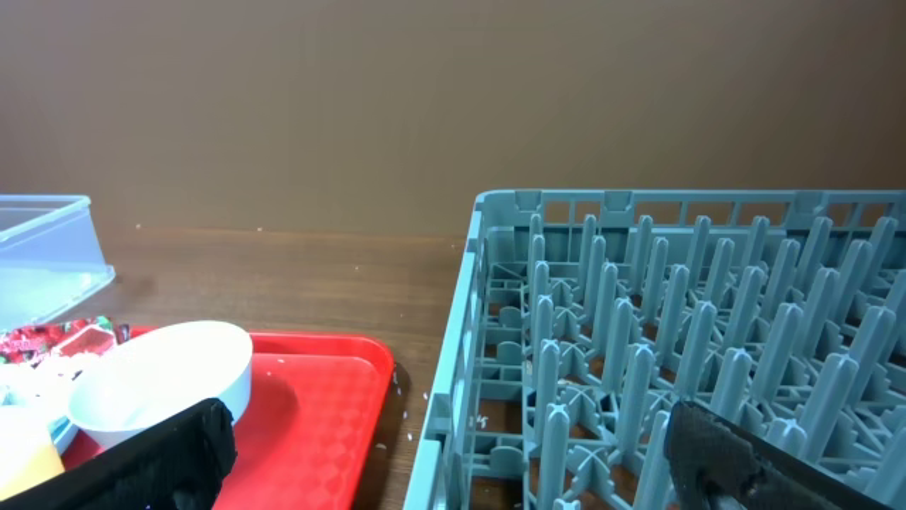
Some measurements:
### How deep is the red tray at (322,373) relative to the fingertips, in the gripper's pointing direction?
9.6 inches

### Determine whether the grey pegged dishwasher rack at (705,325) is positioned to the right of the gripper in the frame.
yes

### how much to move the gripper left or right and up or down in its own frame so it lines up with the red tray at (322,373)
4.3 inches left and 7.3 inches down

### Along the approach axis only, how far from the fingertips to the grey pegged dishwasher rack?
7.2 inches

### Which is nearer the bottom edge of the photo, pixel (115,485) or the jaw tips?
pixel (115,485)

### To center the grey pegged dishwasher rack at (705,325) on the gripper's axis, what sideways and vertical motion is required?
6.6 inches right and 3.8 inches down

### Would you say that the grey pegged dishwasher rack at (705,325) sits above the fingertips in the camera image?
yes

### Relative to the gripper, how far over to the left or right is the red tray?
4.3 inches left

